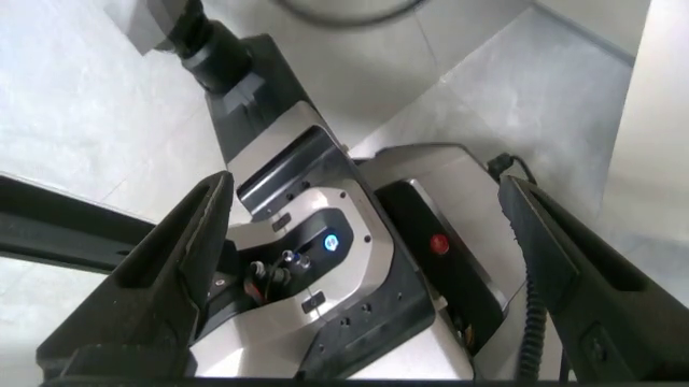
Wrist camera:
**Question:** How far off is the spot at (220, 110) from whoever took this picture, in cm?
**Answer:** 53.8cm

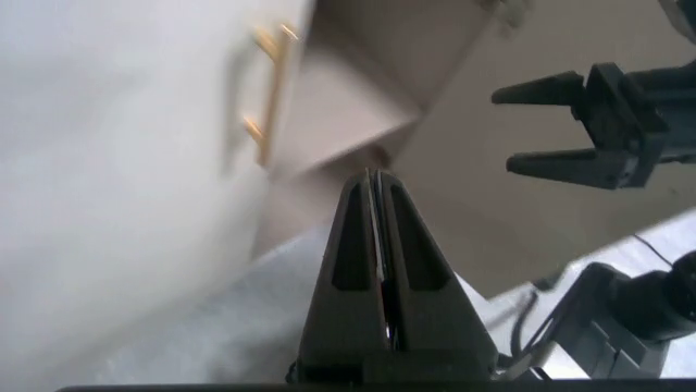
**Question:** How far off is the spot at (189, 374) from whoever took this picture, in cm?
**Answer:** 72.1cm

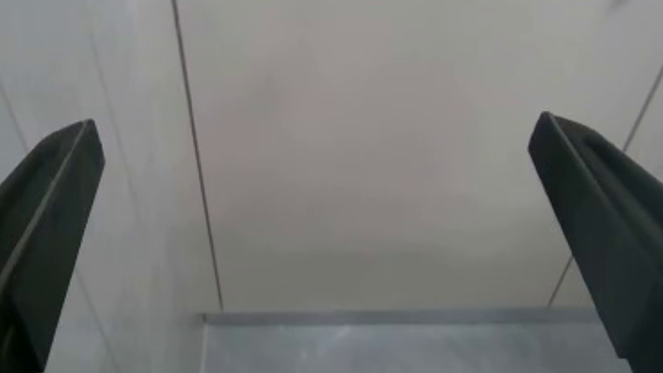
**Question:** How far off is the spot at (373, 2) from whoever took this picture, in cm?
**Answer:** 46.6cm

